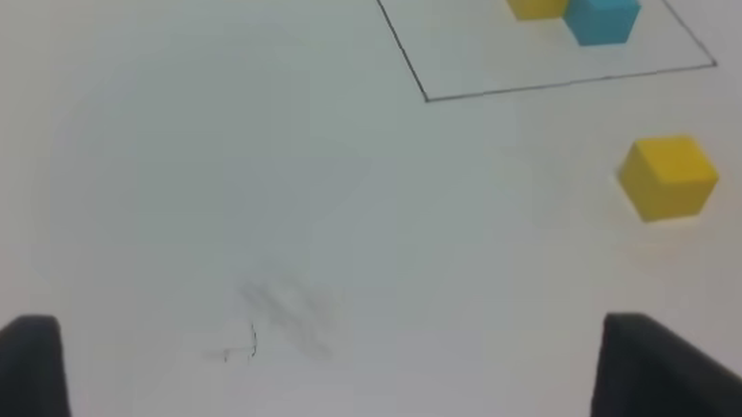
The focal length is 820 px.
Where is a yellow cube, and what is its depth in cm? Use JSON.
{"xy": [669, 176], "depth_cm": 50.9}
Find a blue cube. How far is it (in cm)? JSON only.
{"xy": [603, 7], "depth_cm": 62.6}
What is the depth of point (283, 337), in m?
0.46
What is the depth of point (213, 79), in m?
0.61
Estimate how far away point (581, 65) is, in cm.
62.4
